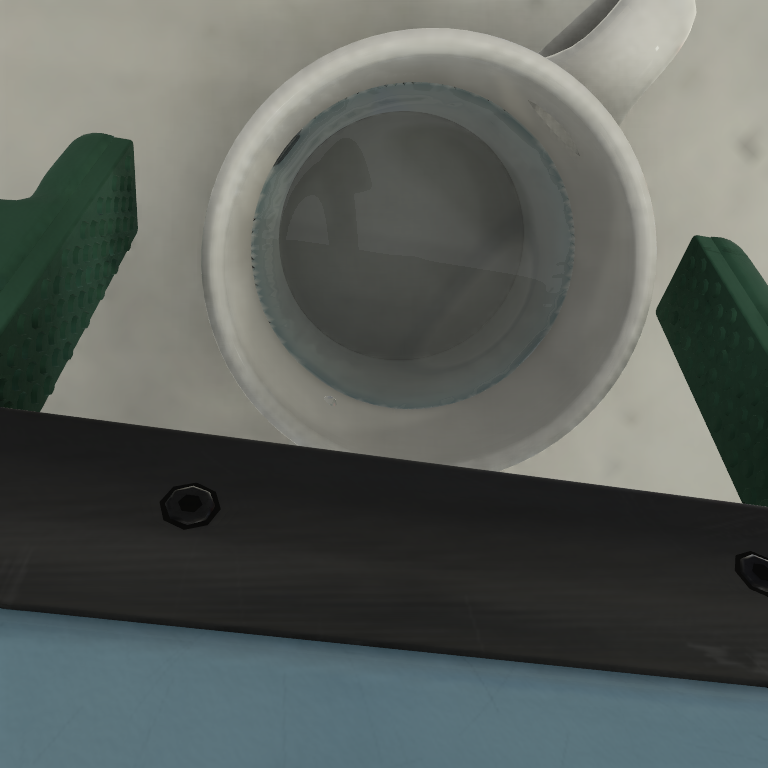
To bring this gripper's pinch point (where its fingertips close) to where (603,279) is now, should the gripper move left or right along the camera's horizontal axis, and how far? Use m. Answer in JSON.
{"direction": "right", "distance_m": 0.037}

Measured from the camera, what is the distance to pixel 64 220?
0.113 m

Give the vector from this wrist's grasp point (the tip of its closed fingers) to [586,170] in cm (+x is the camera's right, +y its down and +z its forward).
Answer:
(3.2, -1.0, -1.0)

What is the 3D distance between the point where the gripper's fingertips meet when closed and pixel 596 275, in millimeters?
38

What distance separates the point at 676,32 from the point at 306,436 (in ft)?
0.322

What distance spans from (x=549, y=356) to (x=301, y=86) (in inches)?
3.01

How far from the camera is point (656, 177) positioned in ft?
0.719

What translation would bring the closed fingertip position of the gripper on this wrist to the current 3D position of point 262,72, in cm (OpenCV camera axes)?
(-4.0, -5.6, 5.6)

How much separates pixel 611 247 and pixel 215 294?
2.94 inches

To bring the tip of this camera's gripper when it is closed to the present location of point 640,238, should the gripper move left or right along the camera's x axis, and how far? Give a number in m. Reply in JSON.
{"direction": "right", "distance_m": 0.039}

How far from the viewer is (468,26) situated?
205 millimetres

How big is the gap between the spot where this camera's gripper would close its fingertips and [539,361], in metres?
0.040

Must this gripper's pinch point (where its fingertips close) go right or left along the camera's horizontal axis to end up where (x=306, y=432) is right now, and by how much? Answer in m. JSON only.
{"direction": "left", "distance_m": 0.021}

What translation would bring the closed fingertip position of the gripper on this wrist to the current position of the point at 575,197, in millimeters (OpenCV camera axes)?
(34, -8, 4)

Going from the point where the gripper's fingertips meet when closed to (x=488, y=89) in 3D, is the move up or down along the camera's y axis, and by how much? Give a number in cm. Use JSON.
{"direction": "up", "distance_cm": 2.6}

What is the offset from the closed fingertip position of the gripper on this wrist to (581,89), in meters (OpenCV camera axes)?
(0.026, -0.018, -0.029)

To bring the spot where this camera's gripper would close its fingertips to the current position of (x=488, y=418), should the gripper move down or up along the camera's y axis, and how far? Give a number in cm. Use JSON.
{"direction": "down", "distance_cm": 3.8}

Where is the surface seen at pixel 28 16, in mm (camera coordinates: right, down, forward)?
(-96, -99, 198)

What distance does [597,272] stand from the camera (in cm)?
14.8

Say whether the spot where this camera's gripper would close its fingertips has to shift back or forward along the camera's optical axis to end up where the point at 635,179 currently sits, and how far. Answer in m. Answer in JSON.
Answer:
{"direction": "back", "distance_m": 0.025}
